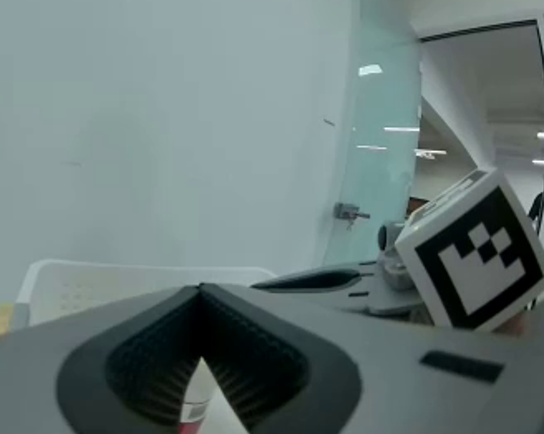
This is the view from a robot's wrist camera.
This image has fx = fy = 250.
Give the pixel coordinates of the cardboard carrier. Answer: not in this picture
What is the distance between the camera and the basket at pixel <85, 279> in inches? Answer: 9.7
